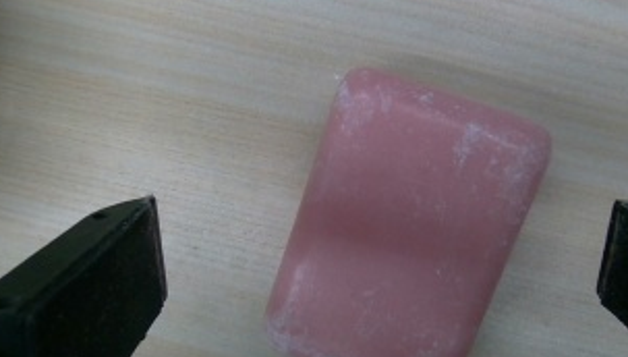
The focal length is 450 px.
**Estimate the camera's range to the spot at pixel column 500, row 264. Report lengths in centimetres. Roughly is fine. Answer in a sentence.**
It's roughly 11 cm from the lens.

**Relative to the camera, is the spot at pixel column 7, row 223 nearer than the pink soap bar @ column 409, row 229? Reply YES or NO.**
NO

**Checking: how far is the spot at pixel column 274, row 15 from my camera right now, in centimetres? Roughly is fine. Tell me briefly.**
13 cm.

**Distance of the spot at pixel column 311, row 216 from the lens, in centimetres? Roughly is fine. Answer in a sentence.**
The depth is 11 cm.

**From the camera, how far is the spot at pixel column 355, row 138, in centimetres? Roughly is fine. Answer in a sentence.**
It's about 11 cm away.

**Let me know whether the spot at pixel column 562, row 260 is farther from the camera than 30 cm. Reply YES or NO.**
NO

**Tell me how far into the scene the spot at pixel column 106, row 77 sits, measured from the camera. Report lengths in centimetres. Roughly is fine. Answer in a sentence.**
That's 15 cm.

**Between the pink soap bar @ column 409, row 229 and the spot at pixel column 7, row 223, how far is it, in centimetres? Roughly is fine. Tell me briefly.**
About 14 cm, straight-line.

